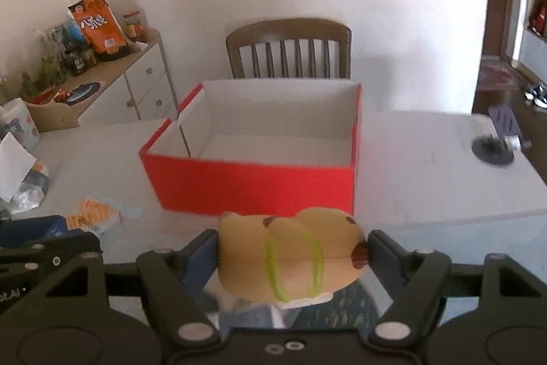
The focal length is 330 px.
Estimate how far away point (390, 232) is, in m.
0.408
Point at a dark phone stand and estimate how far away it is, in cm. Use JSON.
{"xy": [493, 152], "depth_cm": 50.9}
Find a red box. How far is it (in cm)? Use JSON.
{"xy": [254, 183], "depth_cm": 38.9}
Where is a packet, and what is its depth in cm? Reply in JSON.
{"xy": [97, 215], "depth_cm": 18.5}
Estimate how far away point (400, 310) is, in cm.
6.4
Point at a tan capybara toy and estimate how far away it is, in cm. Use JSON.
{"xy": [290, 259], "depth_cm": 12.3}
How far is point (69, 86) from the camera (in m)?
0.895
